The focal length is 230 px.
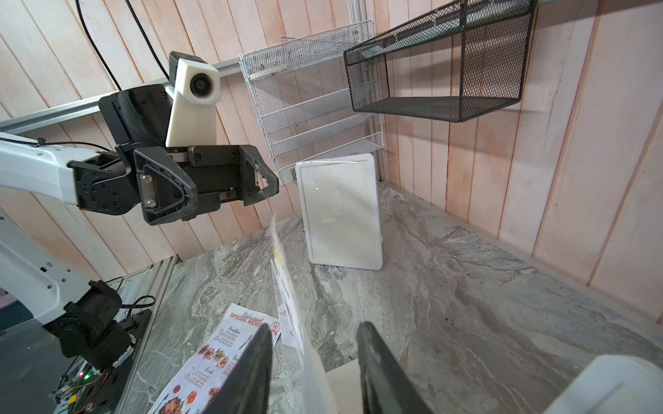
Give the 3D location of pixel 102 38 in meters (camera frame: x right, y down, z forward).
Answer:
(-0.483, -0.346, 0.517)

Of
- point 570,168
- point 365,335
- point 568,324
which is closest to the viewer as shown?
point 365,335

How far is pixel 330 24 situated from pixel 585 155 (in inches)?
24.26

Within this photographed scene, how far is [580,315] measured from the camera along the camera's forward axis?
318mm

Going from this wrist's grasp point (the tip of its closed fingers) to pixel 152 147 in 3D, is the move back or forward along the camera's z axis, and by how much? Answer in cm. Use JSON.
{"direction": "forward", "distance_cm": 10.8}

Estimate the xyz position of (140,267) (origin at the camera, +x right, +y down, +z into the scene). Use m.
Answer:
(-0.540, 0.181, 0.702)

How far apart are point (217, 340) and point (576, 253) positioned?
0.632 meters

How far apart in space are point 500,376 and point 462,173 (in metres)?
0.369

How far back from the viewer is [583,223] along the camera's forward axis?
35.9 cm

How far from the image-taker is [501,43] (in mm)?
342

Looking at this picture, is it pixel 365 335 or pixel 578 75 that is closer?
pixel 365 335

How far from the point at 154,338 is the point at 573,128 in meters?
0.803

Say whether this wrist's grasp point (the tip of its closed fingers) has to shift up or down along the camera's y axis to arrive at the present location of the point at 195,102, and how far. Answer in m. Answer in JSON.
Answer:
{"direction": "up", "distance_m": 0.140}

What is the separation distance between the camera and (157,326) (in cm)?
49.9

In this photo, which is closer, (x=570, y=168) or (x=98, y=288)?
(x=570, y=168)

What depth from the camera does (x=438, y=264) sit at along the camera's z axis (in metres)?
0.450

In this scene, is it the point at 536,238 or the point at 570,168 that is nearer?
the point at 570,168

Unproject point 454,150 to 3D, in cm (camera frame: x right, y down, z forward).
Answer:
(30.9, -11.3, 52.3)

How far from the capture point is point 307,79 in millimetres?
621

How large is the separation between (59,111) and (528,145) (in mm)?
950

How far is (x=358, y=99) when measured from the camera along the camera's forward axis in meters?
0.586

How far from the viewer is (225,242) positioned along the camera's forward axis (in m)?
0.765

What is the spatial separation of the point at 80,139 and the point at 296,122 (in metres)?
0.525

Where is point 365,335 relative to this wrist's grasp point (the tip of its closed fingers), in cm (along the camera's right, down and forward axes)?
(1.6, -0.8, -1.4)

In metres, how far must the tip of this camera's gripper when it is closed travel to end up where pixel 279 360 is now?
0.336

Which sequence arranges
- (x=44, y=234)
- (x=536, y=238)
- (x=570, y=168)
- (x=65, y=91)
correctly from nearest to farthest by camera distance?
(x=570, y=168), (x=536, y=238), (x=65, y=91), (x=44, y=234)

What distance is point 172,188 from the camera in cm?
20.4
